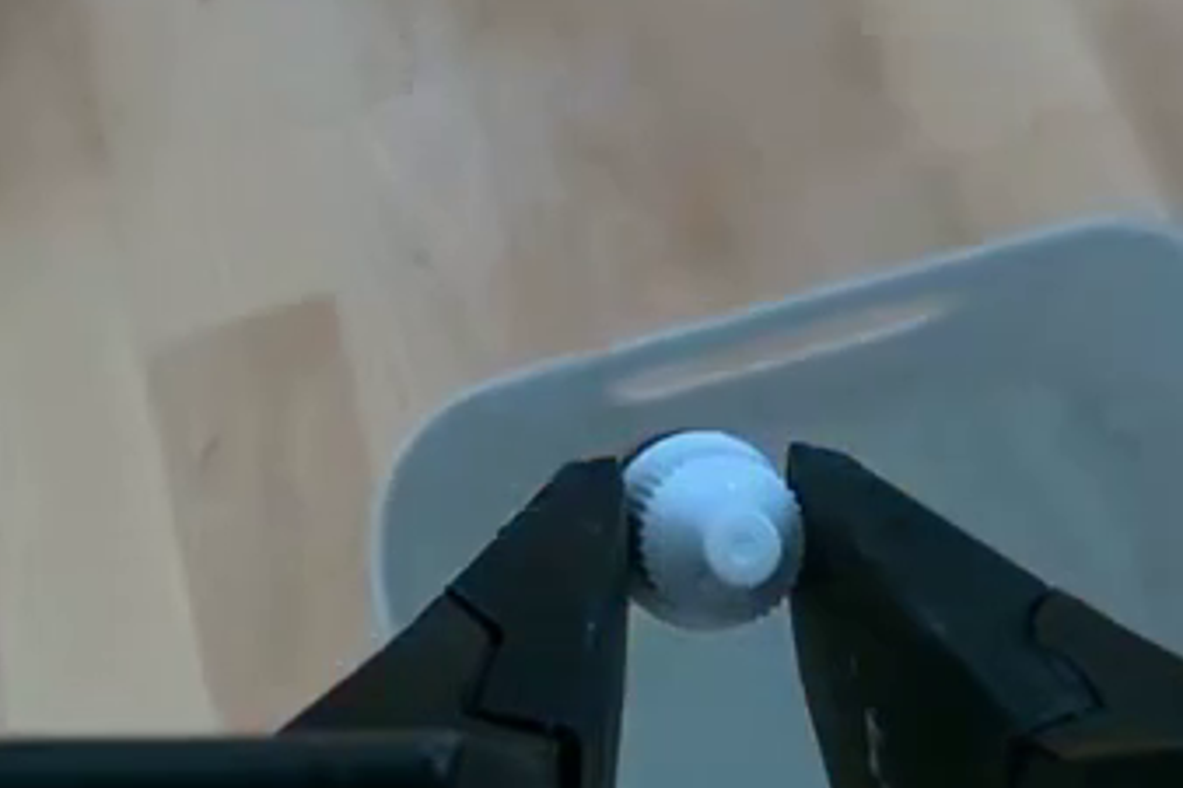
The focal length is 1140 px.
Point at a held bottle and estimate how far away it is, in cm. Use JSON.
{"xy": [708, 523], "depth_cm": 9.3}
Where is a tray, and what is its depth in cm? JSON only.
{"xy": [1107, 401], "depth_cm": 22.7}
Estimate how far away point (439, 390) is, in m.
0.254
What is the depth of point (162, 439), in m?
0.261
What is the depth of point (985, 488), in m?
0.226
